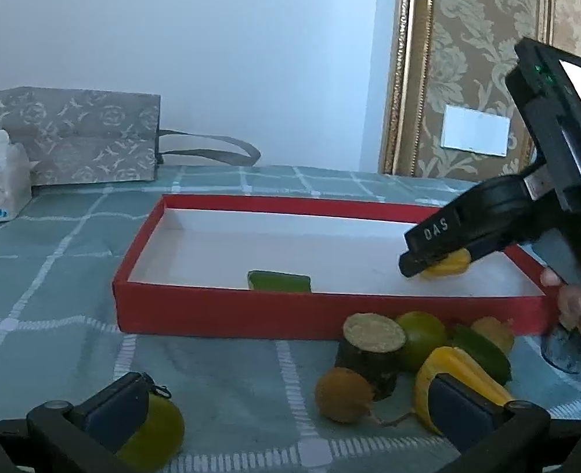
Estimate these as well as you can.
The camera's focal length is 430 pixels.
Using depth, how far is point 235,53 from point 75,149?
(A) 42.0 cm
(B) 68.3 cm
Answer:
A
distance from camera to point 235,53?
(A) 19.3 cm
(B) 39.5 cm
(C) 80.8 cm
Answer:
C
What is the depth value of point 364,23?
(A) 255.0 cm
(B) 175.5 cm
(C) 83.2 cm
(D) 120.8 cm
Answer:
C
